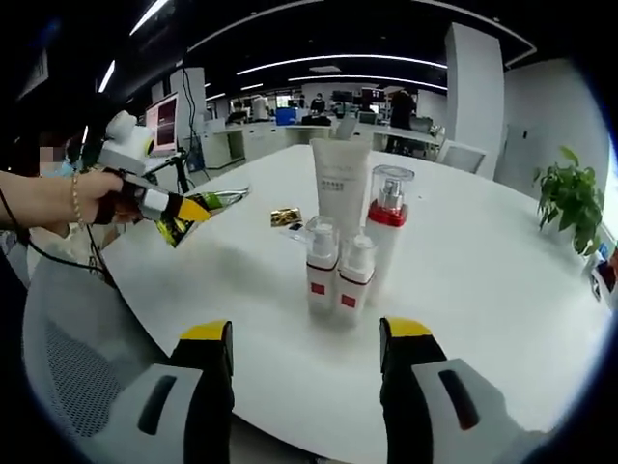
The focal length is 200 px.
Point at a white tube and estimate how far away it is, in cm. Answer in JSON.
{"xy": [342, 168], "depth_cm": 19.4}
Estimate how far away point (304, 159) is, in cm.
87.0
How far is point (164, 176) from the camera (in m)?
1.67
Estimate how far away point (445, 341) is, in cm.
18.4
